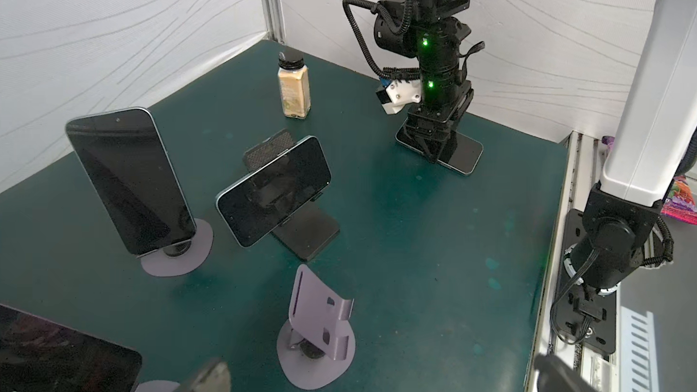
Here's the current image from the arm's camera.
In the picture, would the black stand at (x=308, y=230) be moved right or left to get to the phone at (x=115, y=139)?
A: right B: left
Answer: B
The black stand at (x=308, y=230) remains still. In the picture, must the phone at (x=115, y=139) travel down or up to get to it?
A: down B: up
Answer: A
